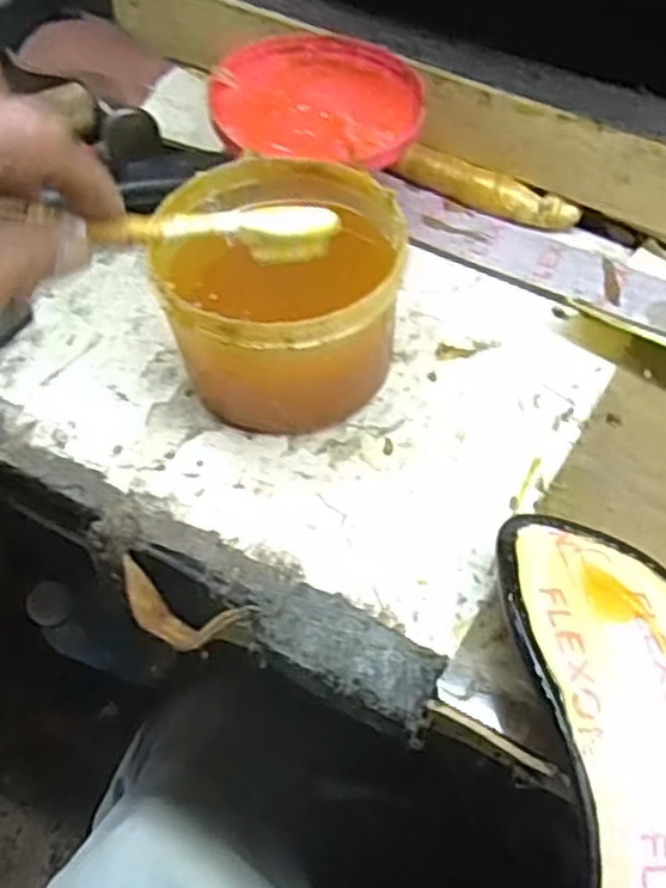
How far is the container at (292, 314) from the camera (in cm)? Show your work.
Edge pixels: (276, 159), (276, 434)
Actual size ≈ 14.0 cm
Size in the image = 434 - 159 = 275 px
Focal length ≈ 840 px
Distance = focal length × actual size / size in the image = 840 × 14.0 / 275 = 42.8 cm
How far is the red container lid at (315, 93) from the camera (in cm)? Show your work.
Edge pixels: (207, 86), (425, 115)
Actual size ≈ 12.2 cm
Size in the image = √((425 - 207)² + (115 - 86)²) = 220 px
Distance = focal length × actual size / size in the image = 840 × 12.2 / 220 = 46.6 cm
